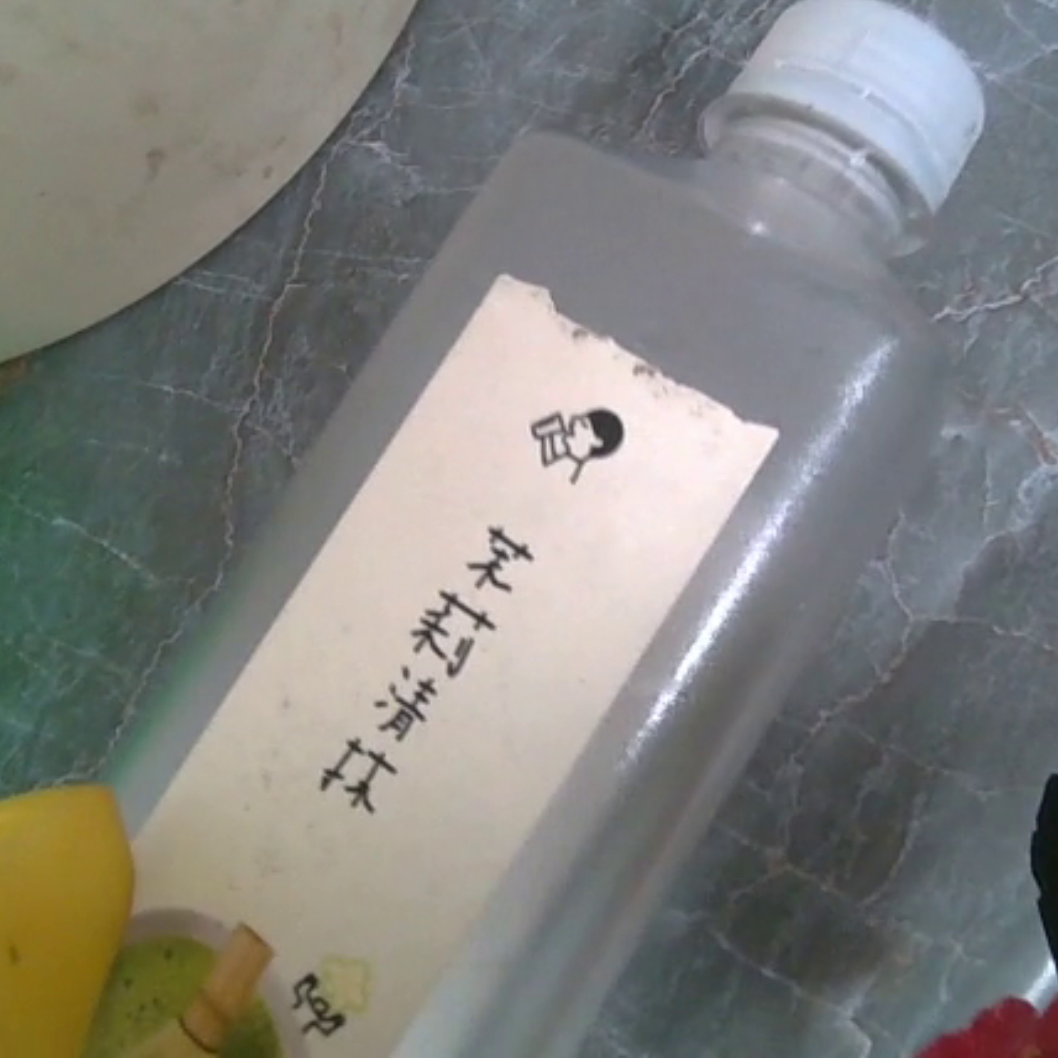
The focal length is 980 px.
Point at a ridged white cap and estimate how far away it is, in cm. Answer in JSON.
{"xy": [871, 70], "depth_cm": 10.9}
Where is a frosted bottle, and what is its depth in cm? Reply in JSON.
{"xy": [569, 540], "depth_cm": 9.0}
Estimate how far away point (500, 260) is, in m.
0.096
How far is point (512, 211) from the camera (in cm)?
9.7
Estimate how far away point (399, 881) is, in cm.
8.7
